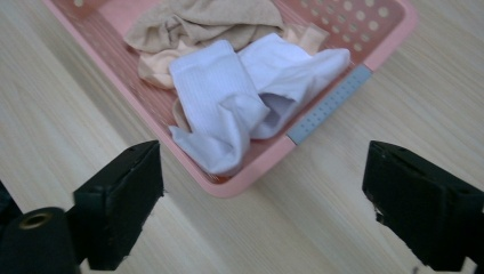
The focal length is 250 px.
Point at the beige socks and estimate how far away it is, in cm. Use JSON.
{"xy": [200, 23], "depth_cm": 26.2}
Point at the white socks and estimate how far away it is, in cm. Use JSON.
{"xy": [233, 109], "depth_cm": 20.2}
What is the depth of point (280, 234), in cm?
23.0
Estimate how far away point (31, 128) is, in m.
0.266
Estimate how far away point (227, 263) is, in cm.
22.5
